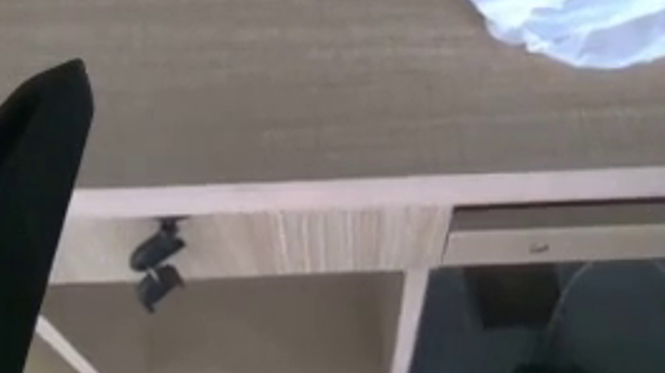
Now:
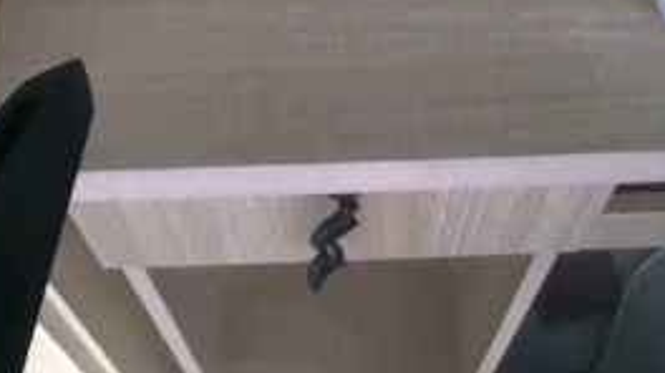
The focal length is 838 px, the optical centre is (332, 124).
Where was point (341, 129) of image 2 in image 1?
[148, 152]
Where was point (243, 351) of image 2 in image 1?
[164, 360]
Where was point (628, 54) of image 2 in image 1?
[453, 71]
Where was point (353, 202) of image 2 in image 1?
[174, 225]
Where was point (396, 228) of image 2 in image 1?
[240, 247]
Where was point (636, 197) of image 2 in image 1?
[477, 217]
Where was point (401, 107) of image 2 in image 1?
[212, 128]
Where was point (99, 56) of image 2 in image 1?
out of view
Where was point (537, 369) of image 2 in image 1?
out of view
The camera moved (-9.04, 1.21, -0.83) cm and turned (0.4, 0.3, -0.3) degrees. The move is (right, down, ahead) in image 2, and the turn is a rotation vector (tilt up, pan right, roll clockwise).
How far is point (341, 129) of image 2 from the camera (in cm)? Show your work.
Match in image 1: (148, 152)
Lens distortion: small
Corrected for the turn = (148, 152) rotated by (-0.4, -0.3, 0.3) degrees = (143, 157)
Disparity in x = 143 - 341 = -198 px
Pixels from centre = 143 - 332 = -189 px
Depth = (focal length * move right - pixels from centre * move ahead) / disparity = (838 * (-9.04) - (-189) * (-0.83)) / (-198) = (-7575.52 - 156.87) / (-198) = -7732.39 / (-198) = 39.1 cm
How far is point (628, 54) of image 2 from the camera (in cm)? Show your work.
Match in image 1: (453, 71)
Lens distortion: small
Corrected for the turn = (453, 71) rotated by (-0.4, -0.3, 0.3) degrees = (449, 78)
Disparity in x = 449 - 628 = -179 px
Pixels from centre = 449 - 332 = 117 px
Depth = (focal length * move right - pixels from centre * move ahead) / disparity = (838 * (-9.04) - 117 * (-0.83)) / (-179) = (-7575.52 - (-97.11)) / (-179) = -7478.41 / (-179) = 41.8 cm
